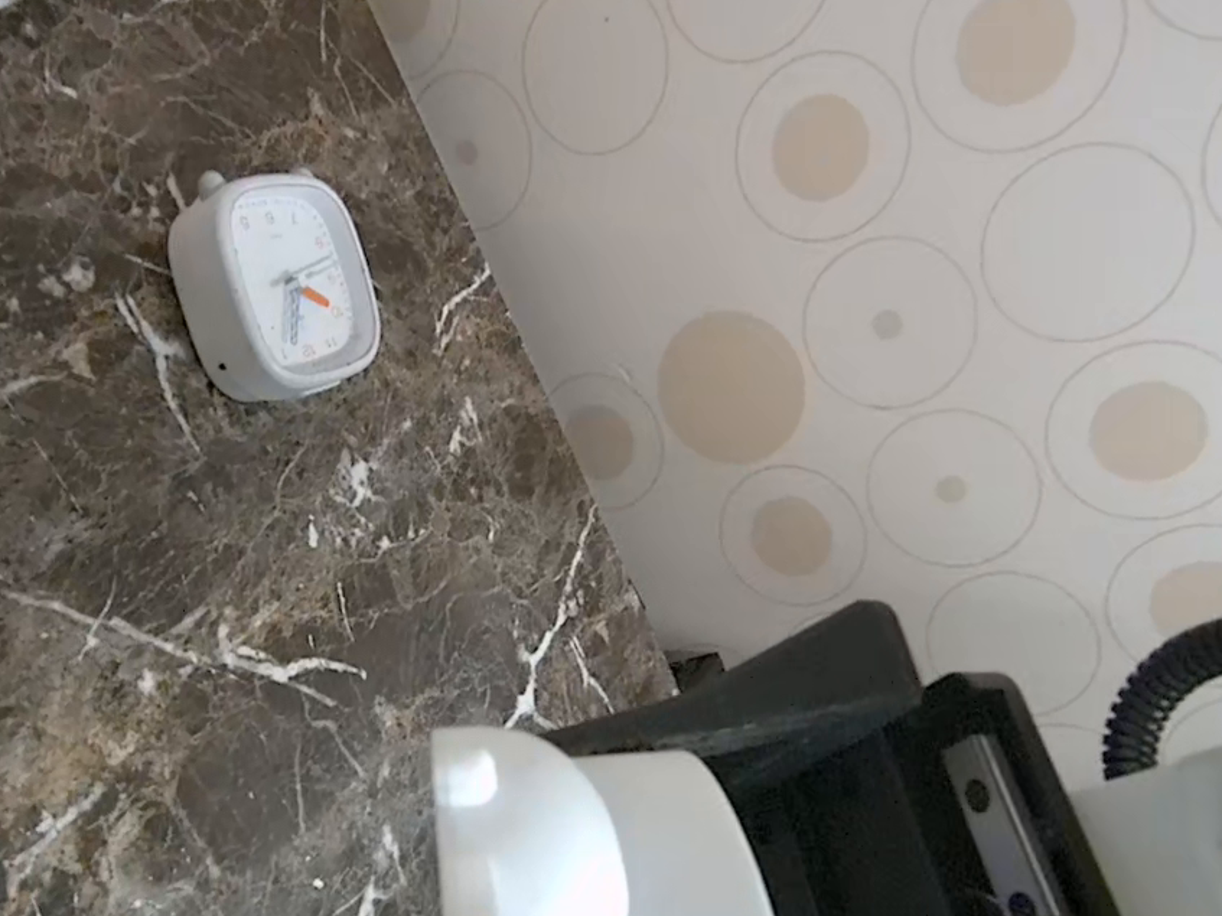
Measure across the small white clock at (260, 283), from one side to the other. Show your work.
Real size ≈ 9.2 cm
Opposite edges: (182, 308), (363, 252)
Size in the image = √((363 − 182)² + (308 − 252)²) = 189 px
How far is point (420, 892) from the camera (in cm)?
46.3
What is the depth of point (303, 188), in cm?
45.3
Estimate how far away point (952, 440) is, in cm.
62.7
